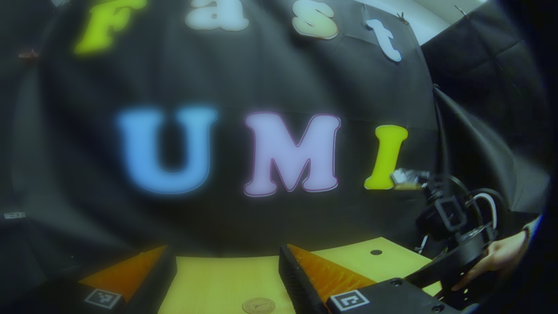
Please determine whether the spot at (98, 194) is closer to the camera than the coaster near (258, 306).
no

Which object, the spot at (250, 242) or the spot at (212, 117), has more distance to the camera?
the spot at (250, 242)

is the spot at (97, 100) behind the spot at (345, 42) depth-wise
no

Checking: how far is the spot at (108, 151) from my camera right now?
around 55.0cm

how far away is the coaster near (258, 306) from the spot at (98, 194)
around 67.6cm

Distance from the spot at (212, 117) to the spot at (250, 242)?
around 54.9cm

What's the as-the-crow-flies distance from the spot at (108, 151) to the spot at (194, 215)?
around 40.0cm

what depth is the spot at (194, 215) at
around 69.1cm

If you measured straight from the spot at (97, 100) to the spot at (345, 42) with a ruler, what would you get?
around 98.0cm

